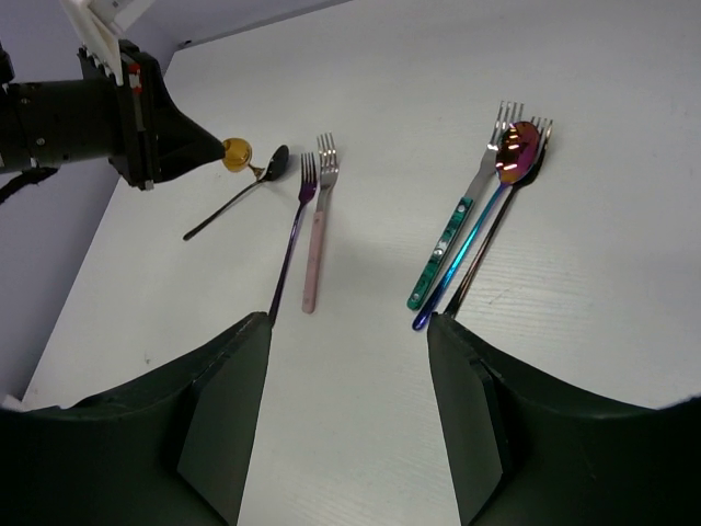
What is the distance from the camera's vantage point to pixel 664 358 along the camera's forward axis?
0.942 feet

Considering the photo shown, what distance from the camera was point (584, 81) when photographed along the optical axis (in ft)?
1.266

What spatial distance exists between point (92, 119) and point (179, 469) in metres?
0.298

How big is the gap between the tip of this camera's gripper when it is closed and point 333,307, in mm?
295

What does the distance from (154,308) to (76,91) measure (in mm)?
368

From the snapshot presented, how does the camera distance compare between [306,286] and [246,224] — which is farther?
[246,224]

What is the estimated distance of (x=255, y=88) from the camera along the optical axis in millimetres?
660

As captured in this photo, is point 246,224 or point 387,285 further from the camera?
point 246,224

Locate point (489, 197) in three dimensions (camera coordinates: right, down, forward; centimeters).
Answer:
(13.0, -5.8, 39.4)

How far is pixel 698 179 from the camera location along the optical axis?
1.027ft

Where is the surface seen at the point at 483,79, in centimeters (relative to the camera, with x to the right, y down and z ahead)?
(14.2, -18.9, 44.5)

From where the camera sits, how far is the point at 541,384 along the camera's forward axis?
82 mm

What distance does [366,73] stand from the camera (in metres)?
0.541

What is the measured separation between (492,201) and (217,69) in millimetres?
575

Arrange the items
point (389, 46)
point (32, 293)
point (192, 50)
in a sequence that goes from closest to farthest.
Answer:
point (389, 46) → point (32, 293) → point (192, 50)

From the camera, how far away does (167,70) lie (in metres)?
0.847

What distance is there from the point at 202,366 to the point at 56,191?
809mm

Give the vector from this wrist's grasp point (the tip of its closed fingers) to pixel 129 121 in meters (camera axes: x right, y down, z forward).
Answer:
(-0.154, -0.120, 0.155)

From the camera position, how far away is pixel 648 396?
285mm

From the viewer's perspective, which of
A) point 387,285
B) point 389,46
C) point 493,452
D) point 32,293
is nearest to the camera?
point 493,452

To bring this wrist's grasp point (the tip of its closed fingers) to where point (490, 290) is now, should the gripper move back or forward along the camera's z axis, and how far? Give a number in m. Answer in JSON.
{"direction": "forward", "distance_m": 0.216}

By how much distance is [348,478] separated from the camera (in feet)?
1.217

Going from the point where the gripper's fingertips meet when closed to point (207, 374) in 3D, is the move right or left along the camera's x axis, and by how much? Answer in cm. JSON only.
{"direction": "left", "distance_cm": 2.9}

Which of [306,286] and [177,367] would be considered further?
[306,286]

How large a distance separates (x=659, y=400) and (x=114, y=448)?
334mm

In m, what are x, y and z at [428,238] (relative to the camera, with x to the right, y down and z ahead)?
(0.078, -0.022, 0.413)

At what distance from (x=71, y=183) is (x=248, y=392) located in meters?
0.802
